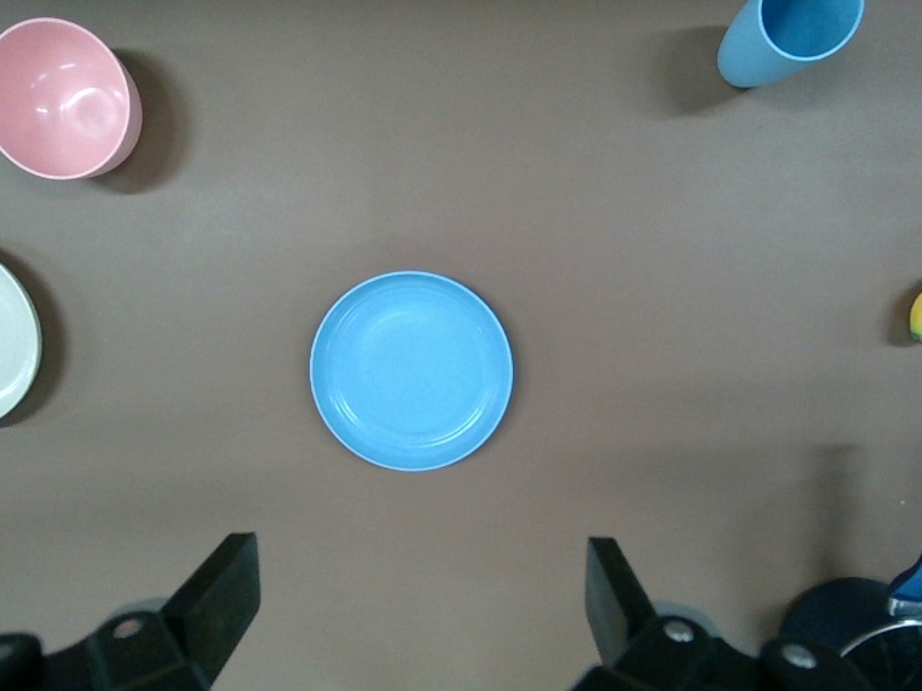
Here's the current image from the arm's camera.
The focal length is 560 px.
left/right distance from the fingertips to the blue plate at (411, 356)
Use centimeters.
left 3.9 centimeters

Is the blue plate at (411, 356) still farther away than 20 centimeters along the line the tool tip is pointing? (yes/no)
yes

